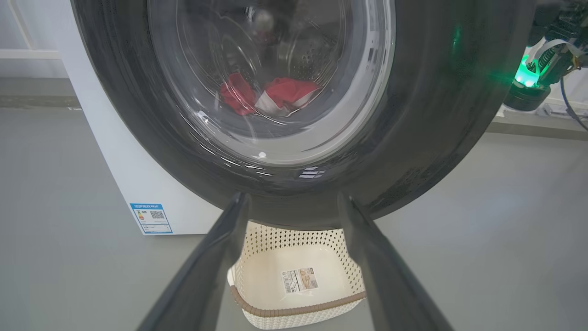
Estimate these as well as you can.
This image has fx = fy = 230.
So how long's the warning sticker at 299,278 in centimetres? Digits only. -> 7.4
